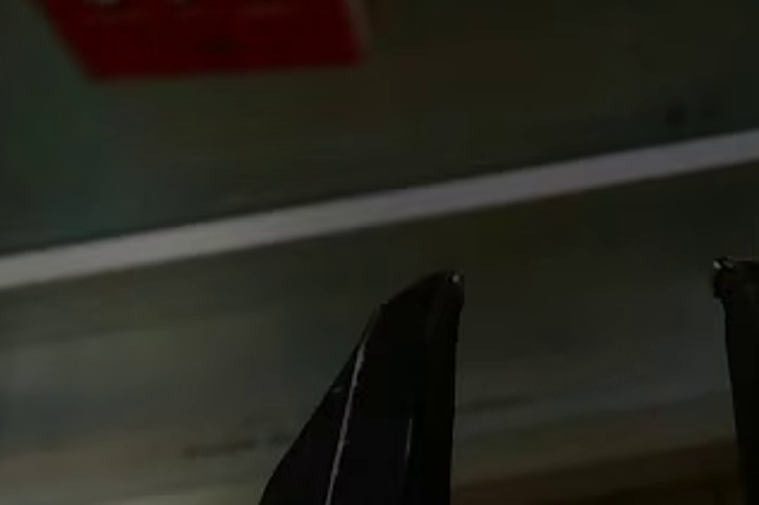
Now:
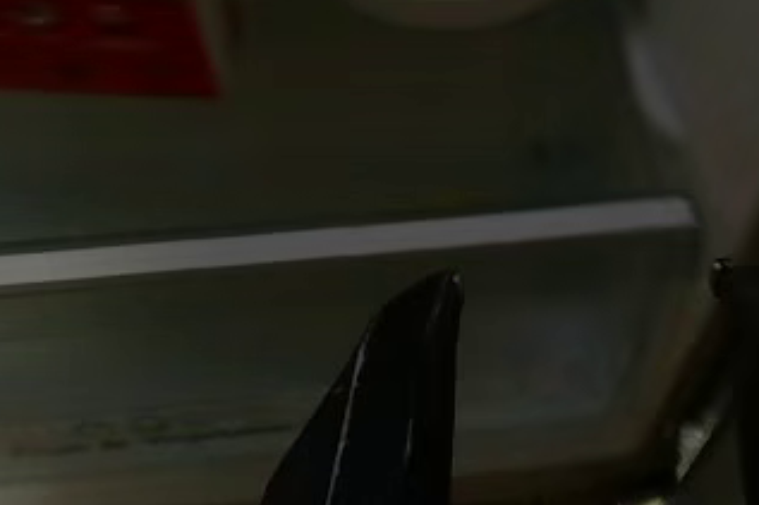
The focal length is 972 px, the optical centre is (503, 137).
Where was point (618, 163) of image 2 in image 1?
out of view
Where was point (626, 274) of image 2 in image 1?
out of view
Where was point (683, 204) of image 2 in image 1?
out of view
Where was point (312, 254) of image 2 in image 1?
[472, 199]
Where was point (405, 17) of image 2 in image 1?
out of view
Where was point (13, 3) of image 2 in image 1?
out of view
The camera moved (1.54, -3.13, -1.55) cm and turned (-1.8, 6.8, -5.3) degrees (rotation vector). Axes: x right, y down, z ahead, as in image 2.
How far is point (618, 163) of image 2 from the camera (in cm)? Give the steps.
In image 1: out of view, so can't triangulate
Depth ≈ 40.0 cm
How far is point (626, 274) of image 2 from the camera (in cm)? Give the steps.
In image 1: out of view, so can't triangulate
Depth ≈ 36.8 cm
